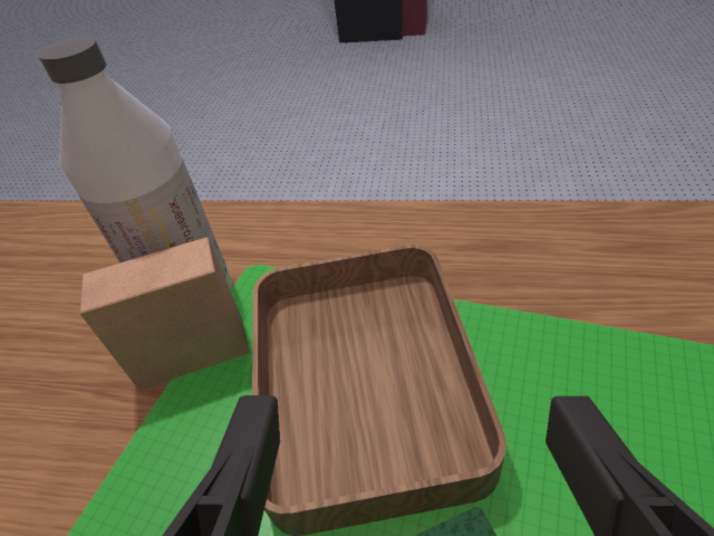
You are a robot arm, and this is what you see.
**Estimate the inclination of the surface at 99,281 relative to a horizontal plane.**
~0 deg

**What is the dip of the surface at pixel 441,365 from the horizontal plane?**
~0 deg

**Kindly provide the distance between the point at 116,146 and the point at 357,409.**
~20.9 centimeters

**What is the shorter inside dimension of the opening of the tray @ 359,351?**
~12.6 centimeters

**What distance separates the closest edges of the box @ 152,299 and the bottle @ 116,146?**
~1.3 centimeters

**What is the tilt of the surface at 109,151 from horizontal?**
~62 deg

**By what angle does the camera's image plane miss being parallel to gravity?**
~45 deg

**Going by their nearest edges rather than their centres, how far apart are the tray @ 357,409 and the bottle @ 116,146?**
~3.8 centimeters

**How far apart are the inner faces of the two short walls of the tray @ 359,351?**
~16.6 centimeters

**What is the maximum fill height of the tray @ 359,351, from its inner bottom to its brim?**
~3.0 centimeters

